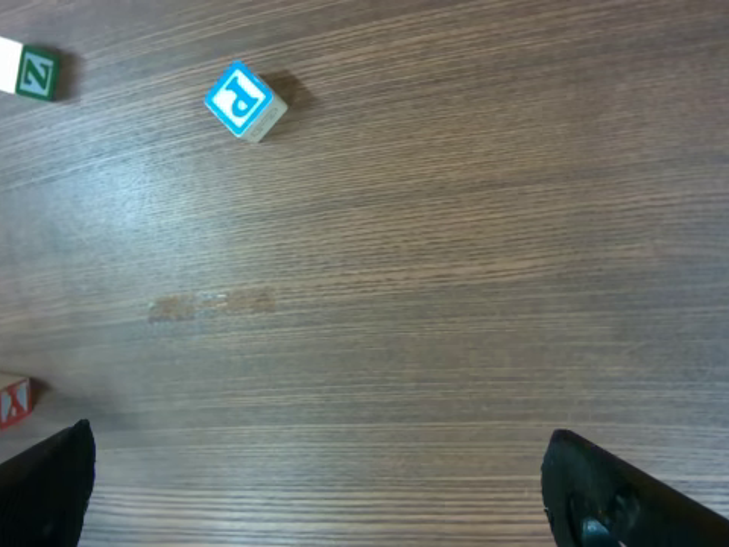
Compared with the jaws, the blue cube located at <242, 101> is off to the left.
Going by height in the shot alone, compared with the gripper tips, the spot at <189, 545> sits lower.
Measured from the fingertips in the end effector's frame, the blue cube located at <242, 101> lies 4.3 cm left, 4.5 cm up and 20.7 cm forward.
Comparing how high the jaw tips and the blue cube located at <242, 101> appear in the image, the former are lower.
